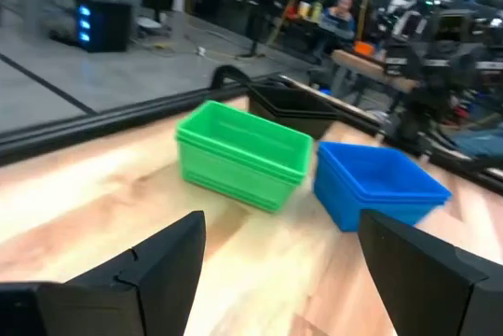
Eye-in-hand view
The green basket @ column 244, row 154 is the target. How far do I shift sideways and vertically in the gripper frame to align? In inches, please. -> left by 0.8 in / down by 1.5 in
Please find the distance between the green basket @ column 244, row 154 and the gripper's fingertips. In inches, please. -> roughly 8.6 in
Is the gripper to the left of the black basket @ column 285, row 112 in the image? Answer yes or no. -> yes
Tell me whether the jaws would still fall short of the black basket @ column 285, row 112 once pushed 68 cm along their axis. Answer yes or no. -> no
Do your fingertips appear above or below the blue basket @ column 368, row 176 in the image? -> below
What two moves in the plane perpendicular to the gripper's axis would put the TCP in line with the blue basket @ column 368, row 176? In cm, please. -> right by 16.2 cm / down by 10.9 cm
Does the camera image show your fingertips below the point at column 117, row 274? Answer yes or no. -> no
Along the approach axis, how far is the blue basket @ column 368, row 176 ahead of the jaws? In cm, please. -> roughly 33.1 cm
